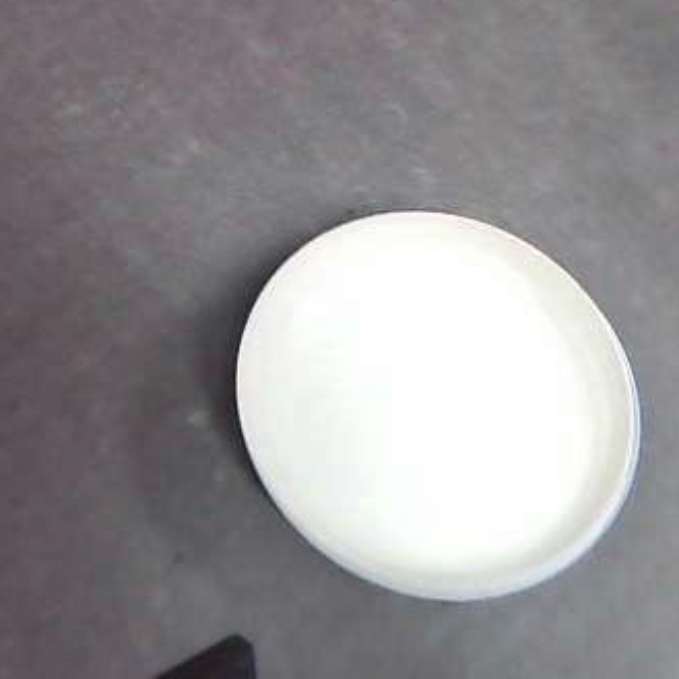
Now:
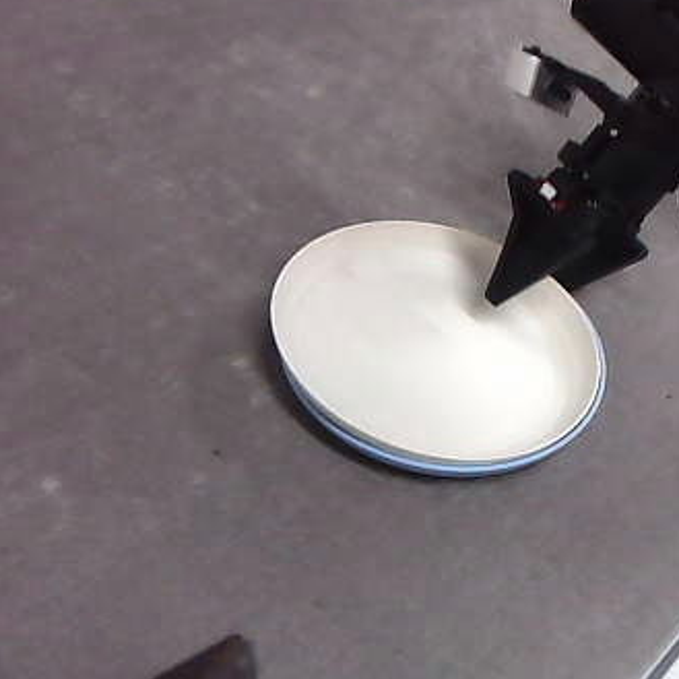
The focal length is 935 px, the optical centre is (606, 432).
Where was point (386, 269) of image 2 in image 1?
[377, 267]
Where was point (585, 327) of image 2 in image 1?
[618, 360]
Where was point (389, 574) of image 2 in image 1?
out of view
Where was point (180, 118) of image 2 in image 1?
out of view
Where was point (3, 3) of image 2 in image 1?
out of view
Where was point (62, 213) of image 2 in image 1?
out of view
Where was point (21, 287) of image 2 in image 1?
out of view
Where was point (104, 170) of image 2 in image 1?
out of view
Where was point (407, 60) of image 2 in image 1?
out of view
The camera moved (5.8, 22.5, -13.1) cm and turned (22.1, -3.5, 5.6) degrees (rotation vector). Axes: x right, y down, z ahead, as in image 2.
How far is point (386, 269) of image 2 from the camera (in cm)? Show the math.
In image 1: (377, 267)
Lens distortion: small
Corrected for the turn = (377, 267) rotated by (-22.1, 3.5, -5.6) degrees = (438, 652)
Shift in y = 652 - 269 = 383 px
Pixels from centre = 652 - 432 = 220 px
Depth = (focal length × move down - pixels from centre × move ahead) / shift = (935 × 22.5 - 220 × (-13.1)) / 383 = (21037.5 - (-2882)) / 383 = 23919.5 / 383 = 62.5 cm
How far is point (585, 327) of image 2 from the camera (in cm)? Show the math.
In image 1: (618, 360)
Lens distortion: small
Corrected for the turn = (618, 360) rotated by (-22.1, 3.5, -5.6) degrees = (689, 726)
Shift in y = 726 - 327 = 399 px
Pixels from centre = 726 - 432 = 294 px
Depth = (focal length × move down - pixels from centre × move ahead) / shift = (935 × 22.5 - 294 × (-13.1)) / 399 = (21037.5 - (-3851.4)) / 399 = 24888.9 / 399 = 62.4 cm
